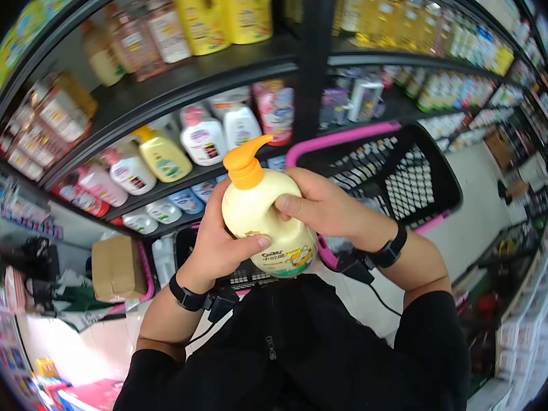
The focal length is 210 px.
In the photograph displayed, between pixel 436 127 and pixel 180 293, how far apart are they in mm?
1416

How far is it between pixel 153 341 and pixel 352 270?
1.130 feet

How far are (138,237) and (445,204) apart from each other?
1365mm

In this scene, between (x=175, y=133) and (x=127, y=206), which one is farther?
(x=127, y=206)

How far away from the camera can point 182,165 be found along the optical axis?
2.041 feet

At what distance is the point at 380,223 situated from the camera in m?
0.25

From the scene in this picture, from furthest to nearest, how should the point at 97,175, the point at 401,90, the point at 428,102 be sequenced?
the point at 401,90, the point at 428,102, the point at 97,175

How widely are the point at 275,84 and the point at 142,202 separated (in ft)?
2.08

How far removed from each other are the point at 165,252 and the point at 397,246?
1023 mm

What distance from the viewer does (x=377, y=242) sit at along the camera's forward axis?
9.83 inches

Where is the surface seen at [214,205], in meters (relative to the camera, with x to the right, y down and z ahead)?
(-0.075, 0.000, 0.259)

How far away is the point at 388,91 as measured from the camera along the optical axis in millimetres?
792

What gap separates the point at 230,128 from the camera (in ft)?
1.83

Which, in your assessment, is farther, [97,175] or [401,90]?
[401,90]

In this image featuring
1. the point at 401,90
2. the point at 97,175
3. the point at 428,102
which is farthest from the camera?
the point at 401,90

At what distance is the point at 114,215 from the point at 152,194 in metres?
0.21

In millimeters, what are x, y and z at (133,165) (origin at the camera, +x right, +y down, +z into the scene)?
(-424, -117, 523)

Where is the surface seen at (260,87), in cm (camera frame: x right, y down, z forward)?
(-4.1, -33.3, 52.9)

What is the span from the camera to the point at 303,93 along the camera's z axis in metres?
0.50

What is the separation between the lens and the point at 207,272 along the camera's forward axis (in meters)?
0.26

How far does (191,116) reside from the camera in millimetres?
470

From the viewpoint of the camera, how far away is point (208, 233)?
0.26 metres

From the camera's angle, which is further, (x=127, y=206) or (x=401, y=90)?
(x=401, y=90)
